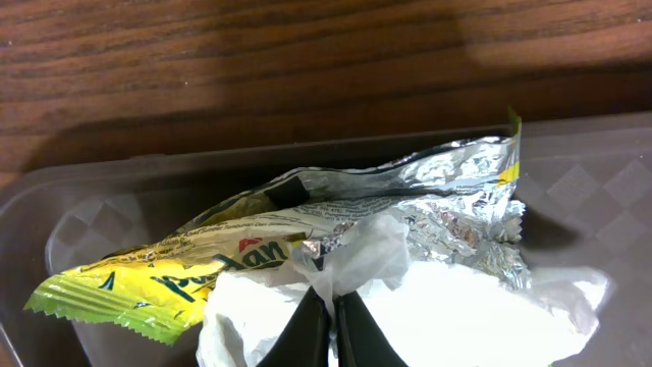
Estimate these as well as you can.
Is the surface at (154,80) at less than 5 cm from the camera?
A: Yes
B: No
B: No
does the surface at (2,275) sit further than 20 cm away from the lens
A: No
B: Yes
A: No
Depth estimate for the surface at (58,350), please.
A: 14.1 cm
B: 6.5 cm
A: 14.1 cm
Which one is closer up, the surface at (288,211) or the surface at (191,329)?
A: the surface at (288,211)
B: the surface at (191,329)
A: the surface at (288,211)
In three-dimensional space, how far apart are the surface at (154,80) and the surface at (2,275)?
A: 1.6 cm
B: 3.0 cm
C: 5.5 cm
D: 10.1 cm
D: 10.1 cm
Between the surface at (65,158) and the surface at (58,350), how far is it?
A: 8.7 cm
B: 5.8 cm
A: 8.7 cm
